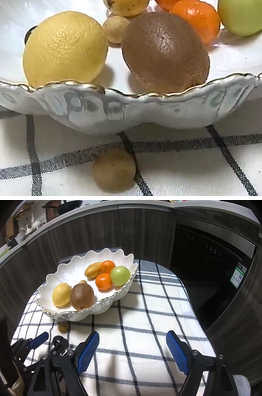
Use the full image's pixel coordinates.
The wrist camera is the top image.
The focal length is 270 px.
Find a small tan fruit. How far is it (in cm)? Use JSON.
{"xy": [114, 170], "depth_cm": 13.8}
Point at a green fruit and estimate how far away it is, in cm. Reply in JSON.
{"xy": [243, 9], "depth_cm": 18.5}
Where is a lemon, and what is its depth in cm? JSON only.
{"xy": [65, 49], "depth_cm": 15.3}
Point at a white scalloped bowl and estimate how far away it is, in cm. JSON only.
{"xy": [75, 110], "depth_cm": 11.2}
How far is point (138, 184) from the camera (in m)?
0.149
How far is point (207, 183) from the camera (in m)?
0.147
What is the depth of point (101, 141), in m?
0.170
